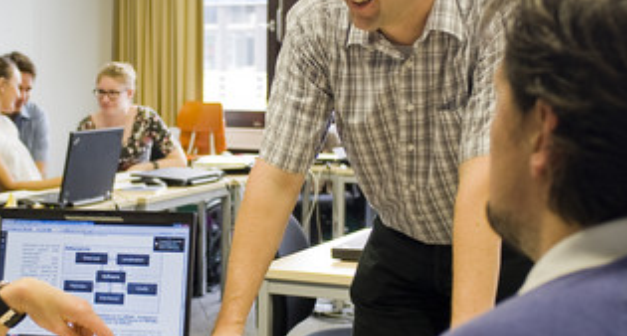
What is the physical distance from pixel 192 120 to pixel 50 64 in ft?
3.53

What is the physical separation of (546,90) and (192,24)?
805cm

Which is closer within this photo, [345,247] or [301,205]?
[345,247]

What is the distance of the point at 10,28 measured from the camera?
7794 millimetres

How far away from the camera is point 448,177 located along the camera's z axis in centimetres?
225

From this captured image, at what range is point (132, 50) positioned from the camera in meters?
8.97

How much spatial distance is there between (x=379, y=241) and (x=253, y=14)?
21.9ft

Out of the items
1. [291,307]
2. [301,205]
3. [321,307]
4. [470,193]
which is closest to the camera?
[470,193]

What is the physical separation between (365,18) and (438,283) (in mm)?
532

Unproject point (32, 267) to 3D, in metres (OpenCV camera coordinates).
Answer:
(-0.51, 0.18, 2.17)

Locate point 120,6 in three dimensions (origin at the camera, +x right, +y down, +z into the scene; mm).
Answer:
(-1448, -1215, 9015)

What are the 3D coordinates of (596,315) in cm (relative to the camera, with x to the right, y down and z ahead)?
(19, 10, 82)

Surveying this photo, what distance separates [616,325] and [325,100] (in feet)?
5.10

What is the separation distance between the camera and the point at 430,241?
2.33 m

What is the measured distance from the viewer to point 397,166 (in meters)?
2.30

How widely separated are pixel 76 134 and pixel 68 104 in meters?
3.95

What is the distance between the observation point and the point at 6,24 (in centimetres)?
775

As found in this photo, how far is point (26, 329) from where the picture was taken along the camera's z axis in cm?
213

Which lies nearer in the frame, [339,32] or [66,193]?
[339,32]

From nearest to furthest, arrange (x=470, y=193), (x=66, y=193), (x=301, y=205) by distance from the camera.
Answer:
(x=470, y=193), (x=66, y=193), (x=301, y=205)

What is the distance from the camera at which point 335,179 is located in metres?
6.54

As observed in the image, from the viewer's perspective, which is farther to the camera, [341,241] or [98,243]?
[341,241]

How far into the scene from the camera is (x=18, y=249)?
2.17 meters
